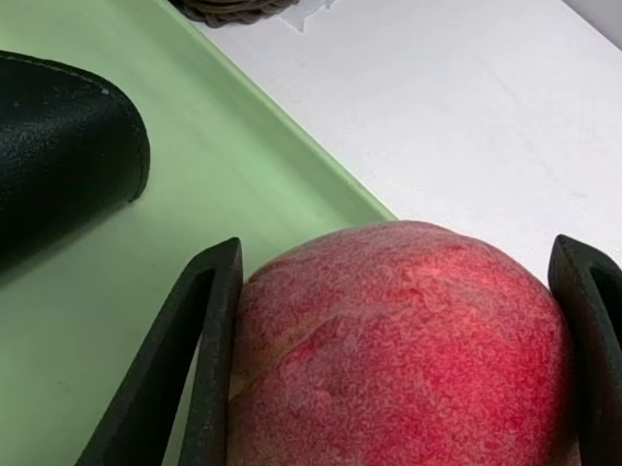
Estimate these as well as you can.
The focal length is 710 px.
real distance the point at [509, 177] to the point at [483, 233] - 2.9 cm
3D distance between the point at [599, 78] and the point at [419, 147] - 10.1 cm
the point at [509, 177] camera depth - 23.4 cm
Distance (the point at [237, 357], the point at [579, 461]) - 5.7 cm
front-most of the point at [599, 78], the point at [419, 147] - the point at [419, 147]
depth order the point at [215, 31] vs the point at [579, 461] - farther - the point at [215, 31]
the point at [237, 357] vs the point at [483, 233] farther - the point at [483, 233]
